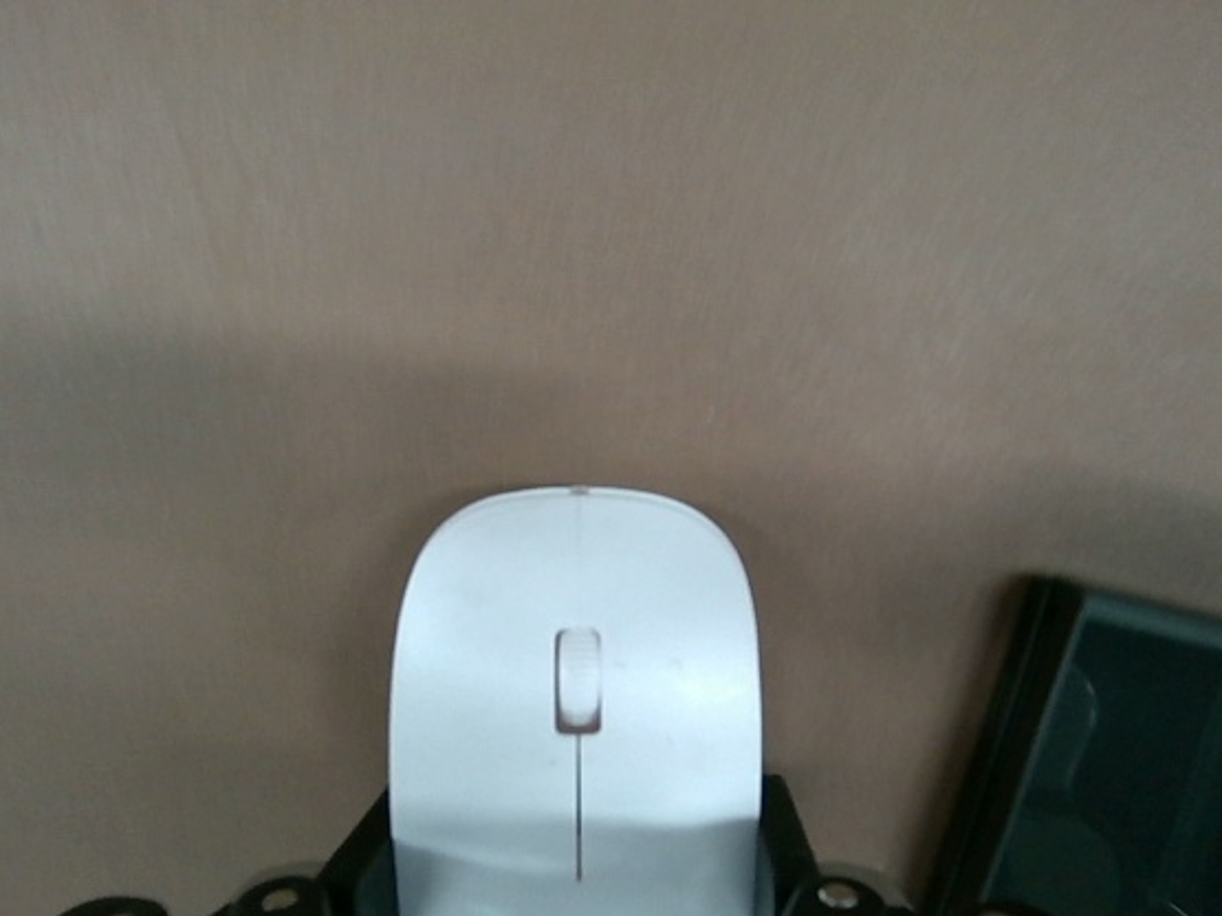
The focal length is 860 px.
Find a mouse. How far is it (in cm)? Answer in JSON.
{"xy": [577, 681], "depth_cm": 13.0}
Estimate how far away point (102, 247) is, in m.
0.132
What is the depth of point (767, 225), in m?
0.136
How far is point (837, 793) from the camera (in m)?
0.153
